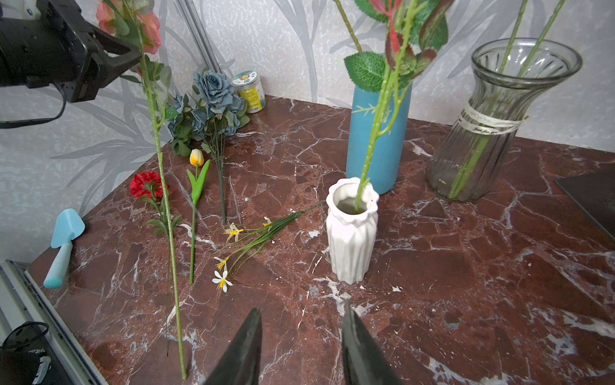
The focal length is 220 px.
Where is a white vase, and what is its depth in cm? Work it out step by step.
Pixel: (351, 230)
Edge pixels: (327, 228), (376, 231)
Size in the image = √((376 − 327)² + (231 − 228)²) = 49 px
Real size ≈ 5.3 cm
Depth = focal length × real size / size in the image = 220 × 5.3 / 49 = 23.8 cm
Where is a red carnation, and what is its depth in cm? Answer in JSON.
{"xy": [150, 177], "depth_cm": 50.3}
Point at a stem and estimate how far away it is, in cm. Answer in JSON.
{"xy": [515, 28], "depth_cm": 26.5}
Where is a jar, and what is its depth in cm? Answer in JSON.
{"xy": [246, 81], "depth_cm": 62.3}
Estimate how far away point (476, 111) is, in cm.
29.2
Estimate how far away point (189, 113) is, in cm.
58.3
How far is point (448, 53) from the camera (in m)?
0.445
